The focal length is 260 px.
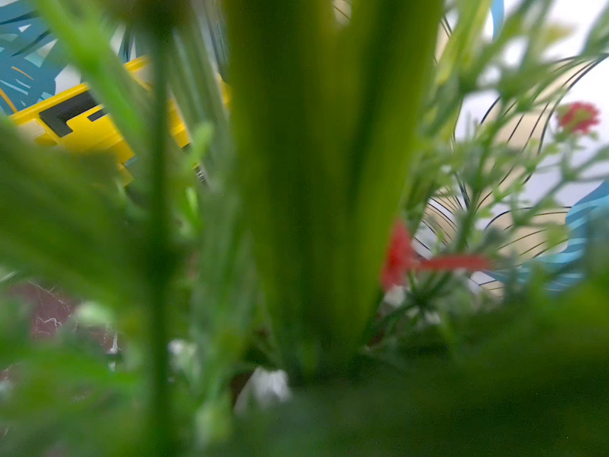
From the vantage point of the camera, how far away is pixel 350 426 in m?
0.06

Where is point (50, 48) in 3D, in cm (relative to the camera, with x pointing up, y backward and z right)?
(24.4, -39.1, -36.7)

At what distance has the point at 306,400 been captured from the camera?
0.07 meters

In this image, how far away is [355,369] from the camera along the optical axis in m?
0.08

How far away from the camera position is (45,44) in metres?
0.39

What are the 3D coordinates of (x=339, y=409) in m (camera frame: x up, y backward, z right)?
(-0.043, -0.065, 0.009)

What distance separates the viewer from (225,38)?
0.185ft

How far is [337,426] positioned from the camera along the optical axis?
6.2 cm

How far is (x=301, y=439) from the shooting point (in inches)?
2.38

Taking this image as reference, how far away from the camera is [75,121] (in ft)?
1.22

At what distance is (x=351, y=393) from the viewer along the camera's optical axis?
0.219ft
